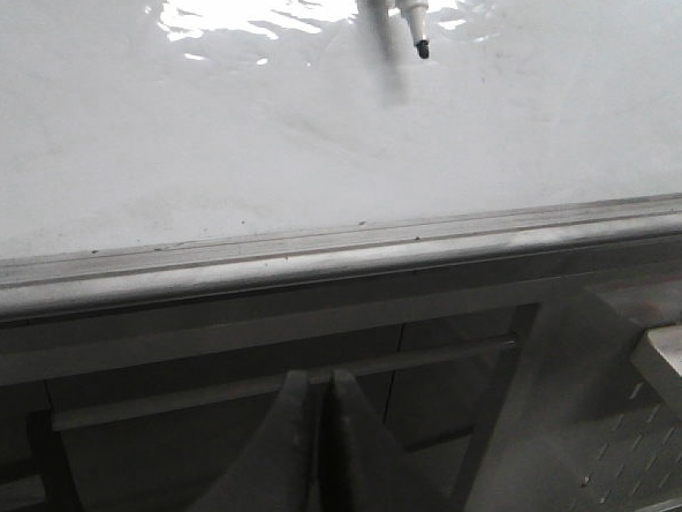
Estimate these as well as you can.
Input: How far ahead along the tool axis is the ledge seen at (298,268) from the TCP?
A) 43mm
B) 69mm
C) 112mm
D) 180mm
Output: C
Input: The gripper should point straight at the whiteboard seen at (240,123). How far must it move in each in-plane direction?
A) 30mm left / 39mm up
B) 30mm right / 39mm down
C) 30mm right / 39mm up
D) 30mm left / 39mm down
Output: A
Input: If the hand keeps moving straight where it points, how far until the fingertips are level with the whiteboard seen at (240,123)?
A) 135mm
B) 456mm
C) 836mm
D) 248mm
Output: A
